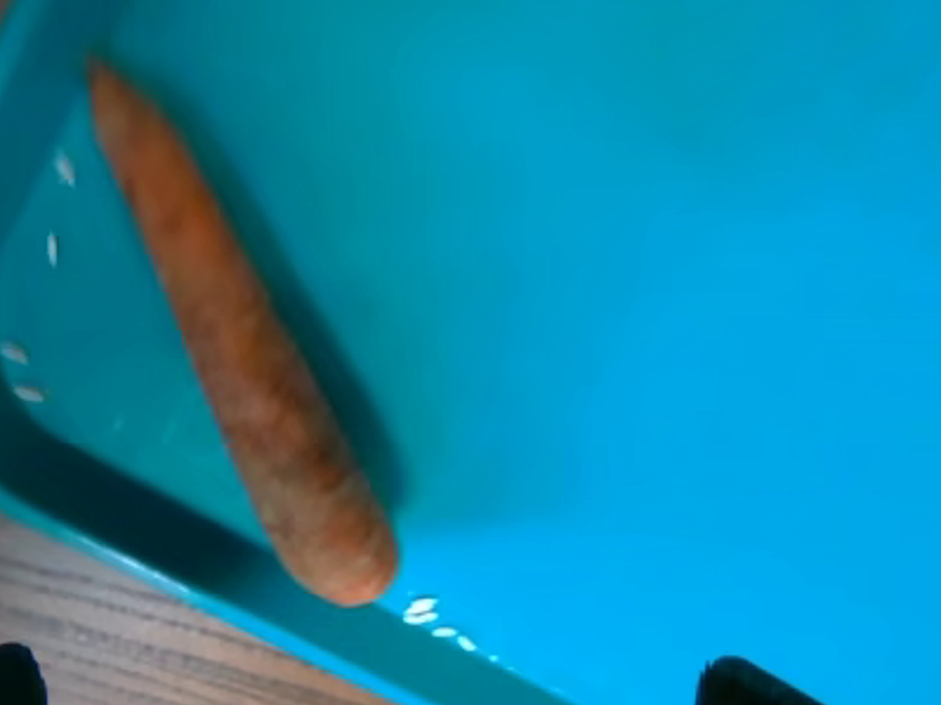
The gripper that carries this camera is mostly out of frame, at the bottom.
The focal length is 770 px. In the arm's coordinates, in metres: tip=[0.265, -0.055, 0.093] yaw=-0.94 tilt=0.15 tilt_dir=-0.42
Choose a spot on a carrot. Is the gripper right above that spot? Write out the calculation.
Carrot: pixel (314, 501)
Going straight down, the gripper lands at: (326, 449)
Gap right in the image: about -0.003 m
Gap up in the image: about -0.010 m
Image right, in the arm's axes = (cos(yaw), sin(yaw)) = (cos(-0.94), sin(-0.94)) = (0.590, -0.808)
Image up, in the arm's axes = (-sin(yaw), cos(yaw)) = (0.808, 0.590)
Move = gap right * image right + gap up * image up = -0.003 * (0.590, -0.808) + (-0.010) * (0.808, 0.590) = (-0.010, -0.003) m
Target = tip + move = (0.265, -0.055) + (-0.010, -0.003) = (0.255, -0.058) m
Distance to move = sqrt((-0.010)^2 + (-0.003)^2) = 0.010 m
Lined up (within 0.02 m)? 0.010 < 0.02, so yes
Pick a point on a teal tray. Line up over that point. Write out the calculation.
Teal tray: pixel (682, 236)
Going straight down, the gripper lands at: (326, 449)
Gap right in the image: about 0.082 m
Gap up in the image: about 0.040 m
Image right, in the arm's axes = (cos(yaw), sin(yaw)) = (cos(-0.94), sin(-0.94)) = (0.590, -0.808)
Image up, in the arm's axes = (-sin(yaw), cos(yaw)) = (0.808, 0.590)
Move = gap right * image right + gap up * image up = 0.082 * (0.590, -0.808) + 0.040 * (0.808, 0.590) = (0.081, -0.043) m
Target = tip + move = (0.265, -0.055) + (0.081, -0.043) = (0.346, -0.098) m
Distance to move = sqrt(0.081^2 + (-0.043)^2) = 0.092 m
Lined up before moving (within 0.02 m)? 0.092 >= 0.02, so no
